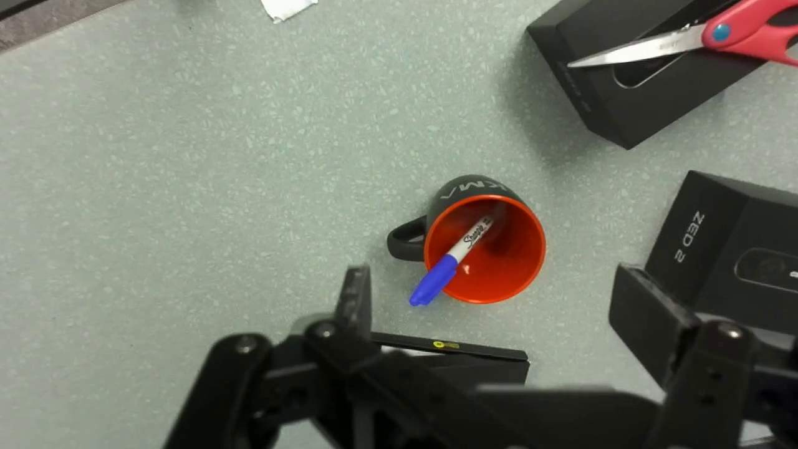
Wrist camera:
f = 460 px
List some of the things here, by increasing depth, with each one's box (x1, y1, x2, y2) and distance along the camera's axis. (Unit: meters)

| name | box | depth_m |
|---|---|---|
| red scissors | [568, 0, 798, 67] | 0.260 |
| black box | [527, 0, 764, 149] | 0.293 |
| blue marker | [410, 216, 494, 306] | 0.329 |
| black box | [645, 171, 798, 335] | 0.337 |
| black and orange mug | [387, 175, 546, 304] | 0.378 |

